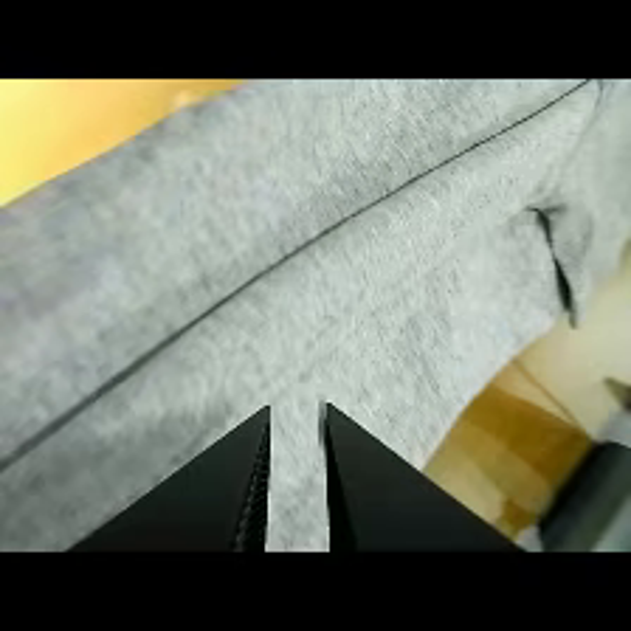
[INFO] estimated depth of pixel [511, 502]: 0.359 metres
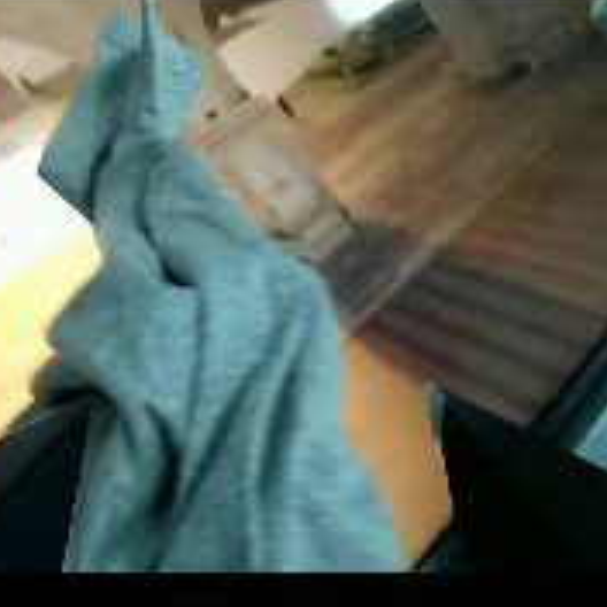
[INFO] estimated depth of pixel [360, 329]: 0.554 metres
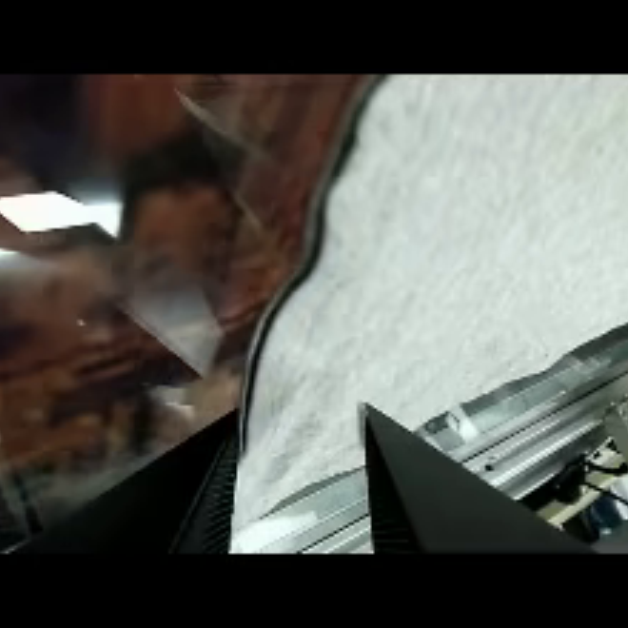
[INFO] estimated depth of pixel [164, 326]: 0.133 metres
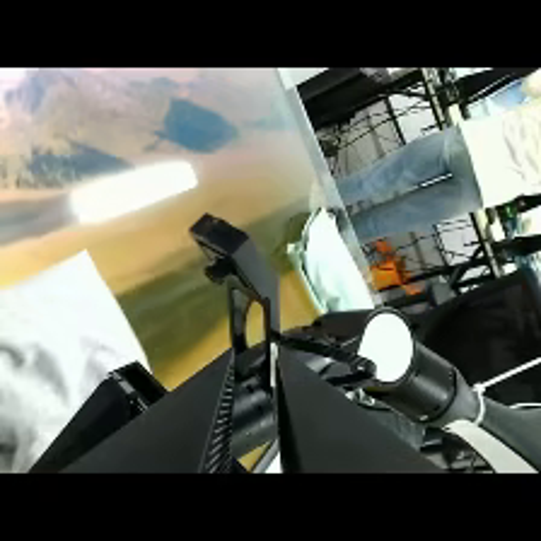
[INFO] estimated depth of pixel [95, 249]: 0.606 metres
